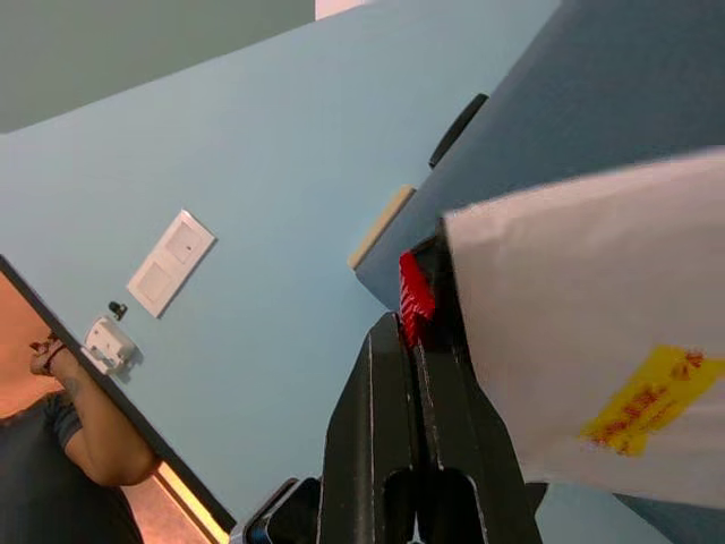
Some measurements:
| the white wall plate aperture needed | 8.2 cm. |
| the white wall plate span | 17.3 cm. |
